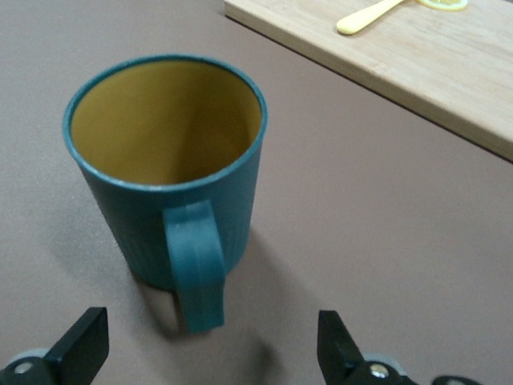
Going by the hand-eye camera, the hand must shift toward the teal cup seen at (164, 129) up.
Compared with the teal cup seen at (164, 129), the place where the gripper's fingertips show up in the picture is lower.
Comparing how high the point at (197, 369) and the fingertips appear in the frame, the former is lower.
